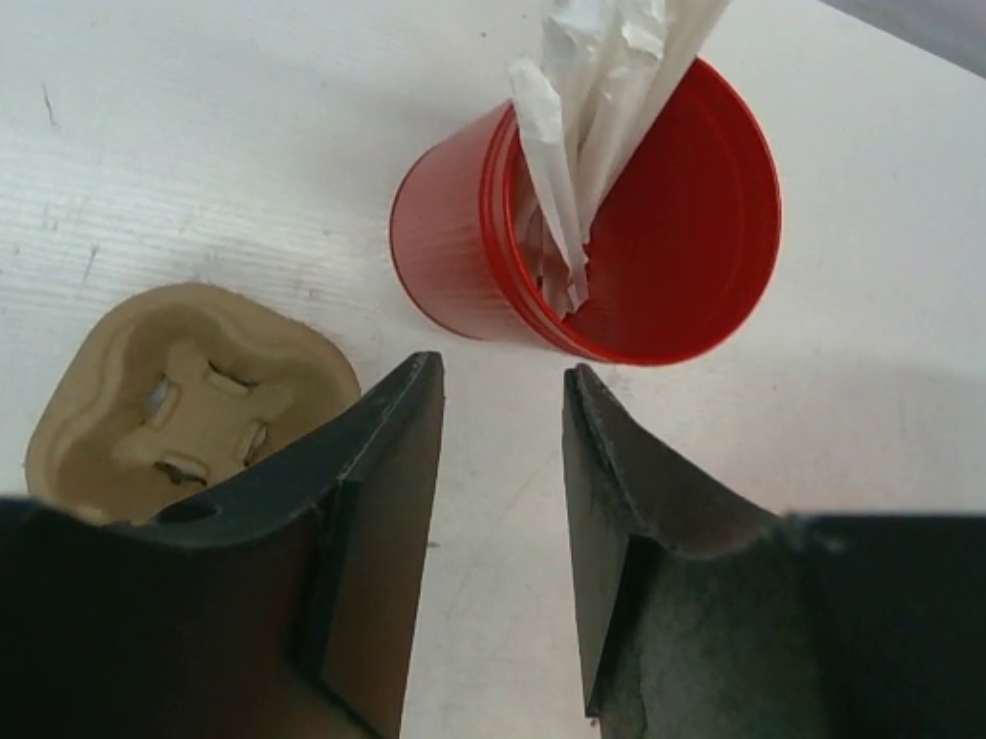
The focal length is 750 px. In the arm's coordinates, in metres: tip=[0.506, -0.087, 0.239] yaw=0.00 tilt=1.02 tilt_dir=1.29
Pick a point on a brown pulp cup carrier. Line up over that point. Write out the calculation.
Brown pulp cup carrier: at (192, 384)
Going straight down, the gripper lands at: (350, 357)
Error right in the image ≈ -0.059 m
Error up in the image ≈ -0.012 m
Image right, in the arm's axes = (cos(yaw), sin(yaw)) = (cos(0.00), sin(0.00)) = (1.000, 0.000)
Image up, in the arm's axes = (-sin(yaw), cos(yaw)) = (0.000, 1.000)
Move = error right × image right + error up × image up = -0.059 × (1.000, 0.000) + (-0.012) × (0.000, 1.000) = (-0.059, -0.012) m
Target = tip + move = (0.506, -0.087) + (-0.059, -0.012) = (0.447, -0.099) m
Length of the move = √((-0.059)² + (-0.012)²) = 0.060 m
Already lined up (within 0.02 m)? 0.060 ≥ 0.02, so no
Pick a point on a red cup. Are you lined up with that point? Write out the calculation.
Red cup: at (685, 241)
Going straight down, the gripper lands at: (350, 357)
Error right in the image ≈ 0.123 m
Error up in the image ≈ 0.048 m
Image right, in the arm's axes = (cos(yaw), sin(yaw)) = (cos(0.00), sin(0.00)) = (1.000, 0.000)
Image up, in the arm's axes = (-sin(yaw), cos(yaw)) = (0.000, 1.000)
Move = error right × image right + error up × image up = 0.123 × (1.000, 0.000) + 0.048 × (0.000, 1.000) = (0.123, 0.048) m
Target = tip + move = (0.506, -0.087) + (0.123, 0.048) = (0.629, -0.039) m
Length of the move = √(0.123² + 0.048²) = 0.132 m
Lined up (within 0.02 m)? 0.132 ≥ 0.02, so no
